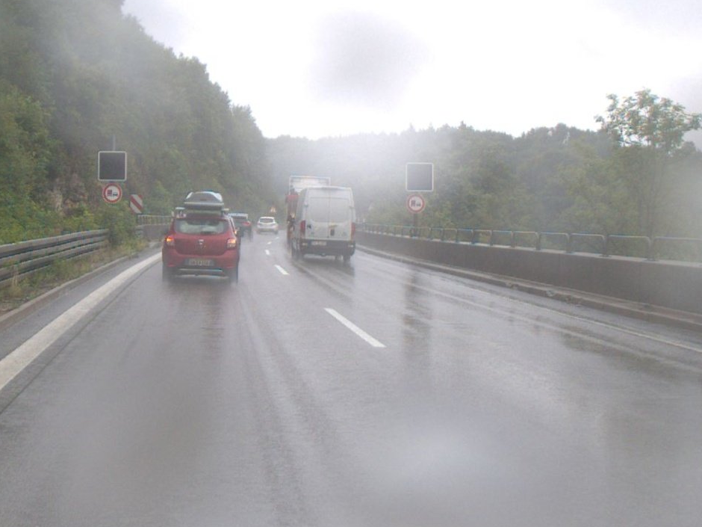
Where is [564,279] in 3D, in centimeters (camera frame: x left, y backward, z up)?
(-454, -2642, -30)

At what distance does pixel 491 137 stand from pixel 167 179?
1278cm

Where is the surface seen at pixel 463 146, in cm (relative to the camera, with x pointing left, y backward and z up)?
(-443, -4827, 443)

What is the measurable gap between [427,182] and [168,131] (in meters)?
10.5

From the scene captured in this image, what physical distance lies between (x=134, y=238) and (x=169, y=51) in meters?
7.20

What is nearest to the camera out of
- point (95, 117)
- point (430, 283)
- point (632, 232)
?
point (632, 232)

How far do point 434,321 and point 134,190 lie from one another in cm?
1288

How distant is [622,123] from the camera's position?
44.6 m

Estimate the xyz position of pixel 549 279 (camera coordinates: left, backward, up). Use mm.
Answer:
(-4454, -27836, -316)

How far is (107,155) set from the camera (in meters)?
45.8

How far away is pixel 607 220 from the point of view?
4304 cm

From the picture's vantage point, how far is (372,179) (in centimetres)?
4846

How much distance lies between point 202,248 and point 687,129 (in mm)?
21661

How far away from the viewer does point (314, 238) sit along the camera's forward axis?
41738 mm

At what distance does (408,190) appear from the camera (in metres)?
48.5

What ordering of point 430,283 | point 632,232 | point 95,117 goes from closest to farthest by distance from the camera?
point 632,232
point 95,117
point 430,283

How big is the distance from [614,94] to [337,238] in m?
11.5

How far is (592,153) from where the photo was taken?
45427mm

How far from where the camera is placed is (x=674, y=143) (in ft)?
138

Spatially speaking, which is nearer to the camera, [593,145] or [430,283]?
[593,145]

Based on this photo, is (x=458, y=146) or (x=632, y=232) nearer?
(x=632, y=232)

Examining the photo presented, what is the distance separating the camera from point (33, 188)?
3736 centimetres
